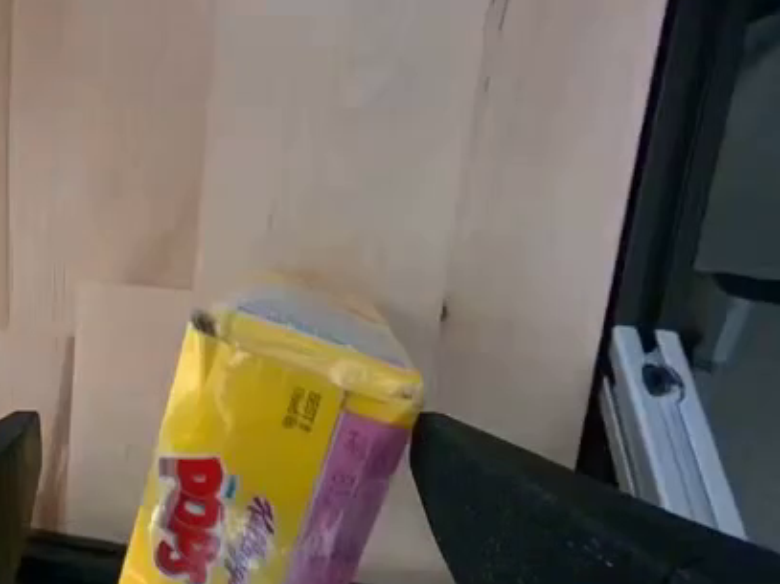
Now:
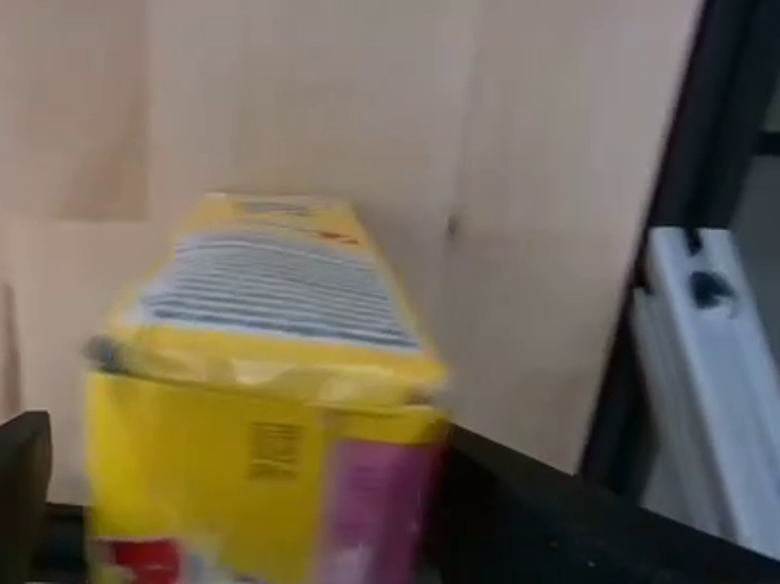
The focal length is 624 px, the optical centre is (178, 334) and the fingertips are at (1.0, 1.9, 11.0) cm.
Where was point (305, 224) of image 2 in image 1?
[335, 300]
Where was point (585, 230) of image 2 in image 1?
[558, 319]
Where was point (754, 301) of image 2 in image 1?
[696, 389]
